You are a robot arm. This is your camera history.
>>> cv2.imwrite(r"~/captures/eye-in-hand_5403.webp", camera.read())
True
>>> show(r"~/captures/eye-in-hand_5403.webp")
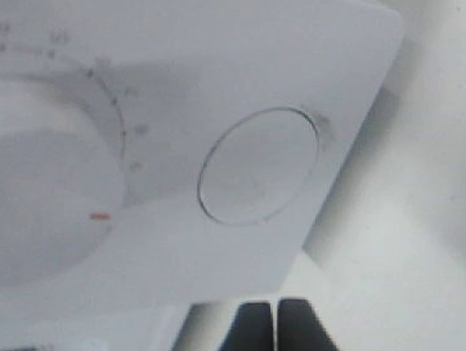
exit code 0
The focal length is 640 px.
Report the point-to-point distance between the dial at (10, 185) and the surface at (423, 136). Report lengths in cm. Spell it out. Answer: Eleven centimetres.
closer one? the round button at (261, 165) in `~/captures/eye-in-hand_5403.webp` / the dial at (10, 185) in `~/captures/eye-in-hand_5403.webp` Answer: The dial.
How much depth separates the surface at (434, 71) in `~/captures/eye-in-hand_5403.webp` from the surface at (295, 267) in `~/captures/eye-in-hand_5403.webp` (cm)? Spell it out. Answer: Four centimetres.
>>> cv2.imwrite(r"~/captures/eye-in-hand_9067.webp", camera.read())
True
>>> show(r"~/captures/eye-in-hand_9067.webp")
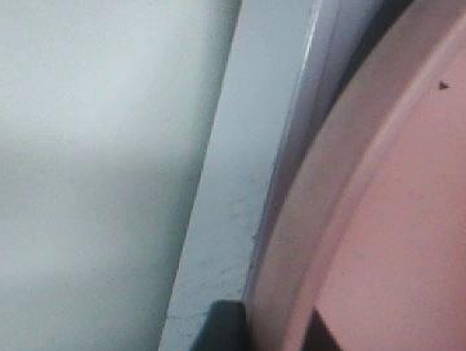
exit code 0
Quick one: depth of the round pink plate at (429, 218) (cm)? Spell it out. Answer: Thirteen centimetres.
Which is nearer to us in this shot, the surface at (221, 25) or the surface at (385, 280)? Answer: The surface at (385, 280).
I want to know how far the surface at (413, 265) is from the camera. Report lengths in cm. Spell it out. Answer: Thirteen centimetres.
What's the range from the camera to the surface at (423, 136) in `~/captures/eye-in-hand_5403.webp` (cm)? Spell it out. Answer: Eighteen centimetres.
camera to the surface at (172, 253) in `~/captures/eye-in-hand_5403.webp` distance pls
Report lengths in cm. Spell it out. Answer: Sixteen centimetres.
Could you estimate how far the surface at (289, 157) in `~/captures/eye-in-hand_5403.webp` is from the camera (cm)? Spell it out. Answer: Sixteen centimetres.
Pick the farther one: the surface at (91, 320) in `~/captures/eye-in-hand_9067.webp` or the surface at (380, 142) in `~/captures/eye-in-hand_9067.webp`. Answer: The surface at (91, 320) in `~/captures/eye-in-hand_9067.webp`.
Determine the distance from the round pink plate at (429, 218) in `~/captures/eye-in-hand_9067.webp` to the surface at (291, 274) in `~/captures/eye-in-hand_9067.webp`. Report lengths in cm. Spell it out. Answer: Five centimetres.
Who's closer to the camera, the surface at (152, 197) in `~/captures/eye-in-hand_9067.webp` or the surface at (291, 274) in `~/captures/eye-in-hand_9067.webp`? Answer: The surface at (291, 274) in `~/captures/eye-in-hand_9067.webp`.
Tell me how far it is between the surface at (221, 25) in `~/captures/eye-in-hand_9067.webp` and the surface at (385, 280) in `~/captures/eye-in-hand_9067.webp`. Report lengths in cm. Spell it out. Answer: Ten centimetres.
